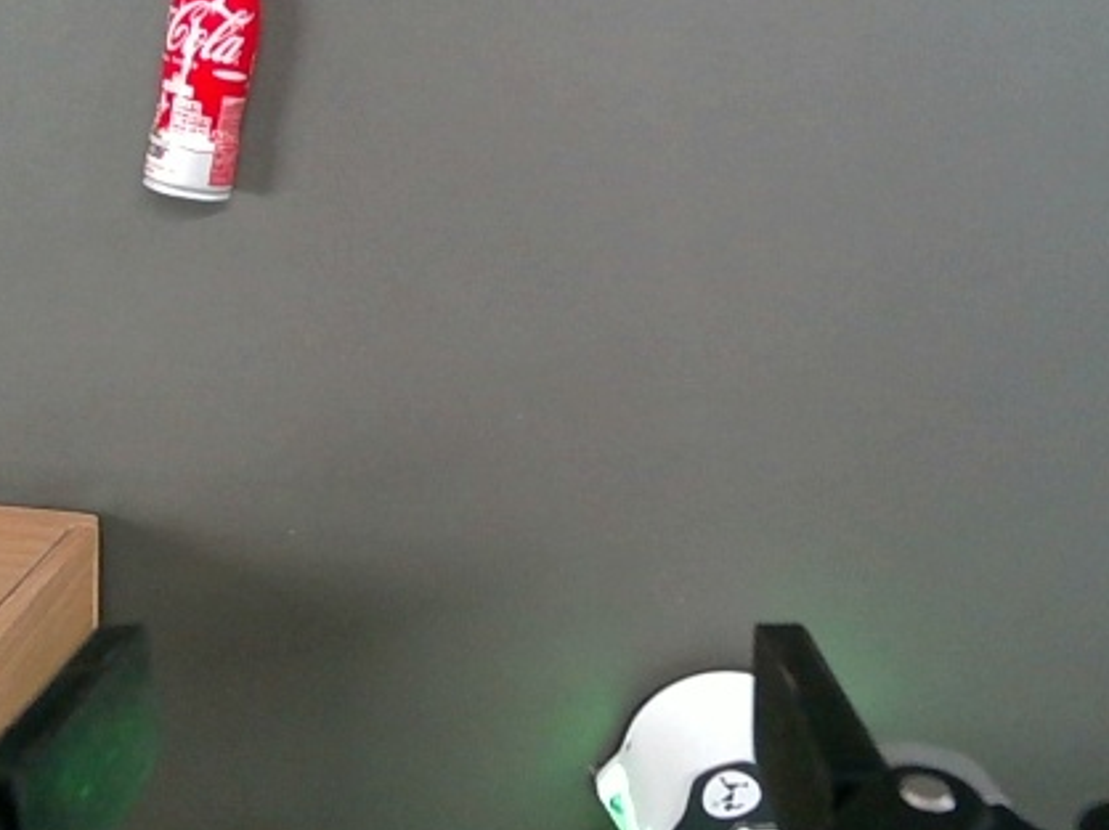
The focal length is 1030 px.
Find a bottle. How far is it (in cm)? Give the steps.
Pixel: (213, 14)
Opposite edges: (168, 30), (255, 44)
Span in the image = sqrt((255 - 168)^2 + (44 - 30)^2) = 88 px
Real span: about 4.9 cm
Depth = focal length * real span / span in the image = 1030 * 4.9 / 88 = 57.4 cm
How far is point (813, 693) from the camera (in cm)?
11.7
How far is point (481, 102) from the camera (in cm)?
64.8
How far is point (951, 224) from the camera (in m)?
0.677
